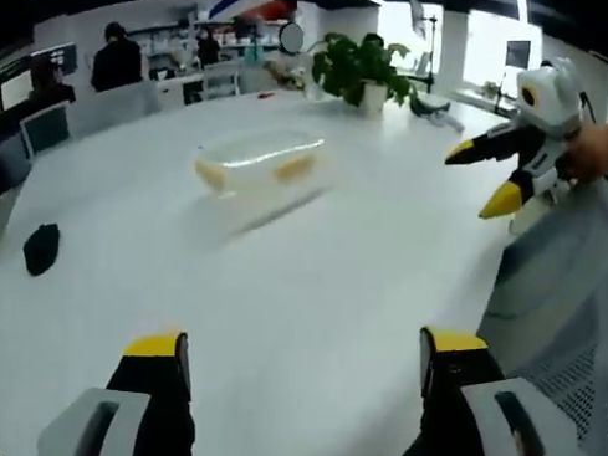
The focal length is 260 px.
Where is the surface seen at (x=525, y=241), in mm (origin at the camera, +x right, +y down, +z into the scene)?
(313, 26, 276)

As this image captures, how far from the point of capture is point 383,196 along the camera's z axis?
1.284 feet

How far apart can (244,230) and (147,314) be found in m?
0.15

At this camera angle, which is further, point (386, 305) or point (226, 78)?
point (226, 78)

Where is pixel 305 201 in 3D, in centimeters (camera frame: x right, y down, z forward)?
(0.2, -3.7, 37.3)

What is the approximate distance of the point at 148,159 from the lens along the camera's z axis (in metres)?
0.50

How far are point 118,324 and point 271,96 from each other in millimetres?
1145

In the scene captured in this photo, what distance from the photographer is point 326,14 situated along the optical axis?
4577 mm

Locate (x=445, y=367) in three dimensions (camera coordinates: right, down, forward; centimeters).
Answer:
(4.9, 5.0, 7.4)

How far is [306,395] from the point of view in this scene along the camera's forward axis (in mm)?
166

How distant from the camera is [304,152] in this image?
0.32m

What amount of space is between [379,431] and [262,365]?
0.338 ft

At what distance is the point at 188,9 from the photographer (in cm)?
320.1

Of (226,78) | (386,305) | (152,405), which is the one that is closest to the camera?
(152,405)

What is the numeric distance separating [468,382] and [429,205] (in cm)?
35.3

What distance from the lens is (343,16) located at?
14.657 feet

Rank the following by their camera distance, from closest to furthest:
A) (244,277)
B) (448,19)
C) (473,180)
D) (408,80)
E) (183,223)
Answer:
(244,277) < (183,223) < (473,180) < (408,80) < (448,19)

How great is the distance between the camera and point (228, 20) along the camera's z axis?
3546mm

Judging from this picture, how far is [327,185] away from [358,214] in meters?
0.09

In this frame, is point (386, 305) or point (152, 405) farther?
point (386, 305)

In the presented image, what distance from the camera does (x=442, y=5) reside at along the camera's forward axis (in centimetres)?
339.0

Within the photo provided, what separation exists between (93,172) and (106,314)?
443 millimetres
